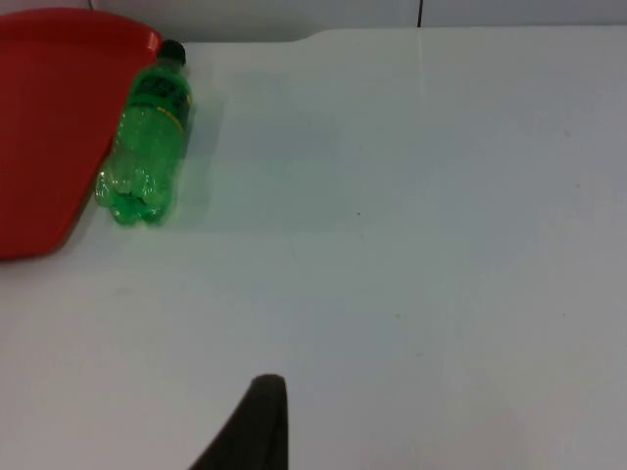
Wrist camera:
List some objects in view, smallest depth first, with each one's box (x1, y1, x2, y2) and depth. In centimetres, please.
1. green plastic bottle: [95, 40, 191, 225], 50.5 cm
2. red plastic tray: [0, 9, 161, 258], 68.7 cm

